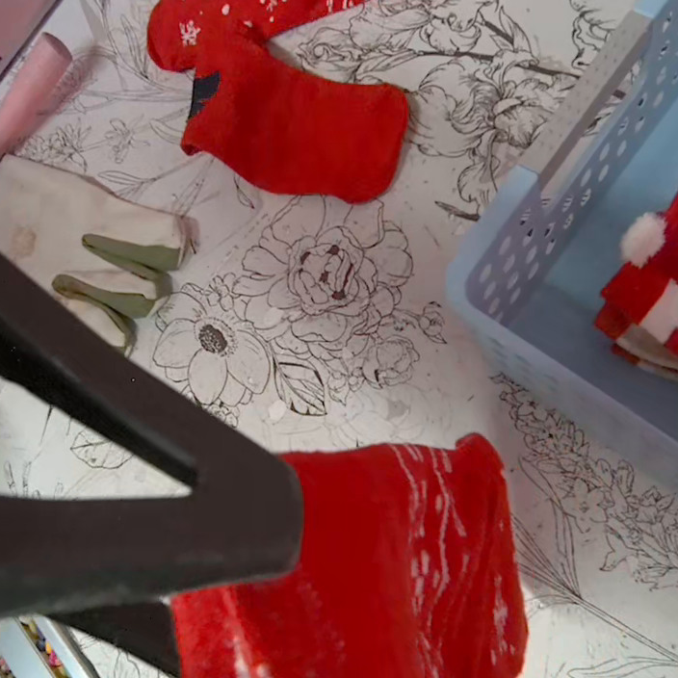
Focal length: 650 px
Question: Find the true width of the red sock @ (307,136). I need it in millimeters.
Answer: Approx. 78 mm

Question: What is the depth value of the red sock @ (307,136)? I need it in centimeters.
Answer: Approx. 42.2 cm

